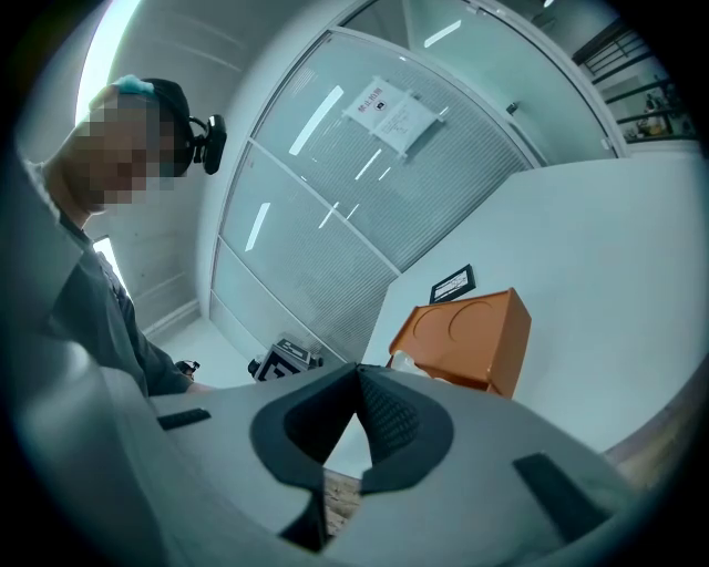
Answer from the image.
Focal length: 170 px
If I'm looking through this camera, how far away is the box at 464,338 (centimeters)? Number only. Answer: 22.0
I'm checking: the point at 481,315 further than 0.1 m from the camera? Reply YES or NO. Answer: YES
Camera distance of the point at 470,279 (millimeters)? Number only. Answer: 400
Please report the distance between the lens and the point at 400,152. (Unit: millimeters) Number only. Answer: 789
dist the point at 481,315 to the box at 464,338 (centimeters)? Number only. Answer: 4.5
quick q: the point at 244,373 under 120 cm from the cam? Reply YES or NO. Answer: NO
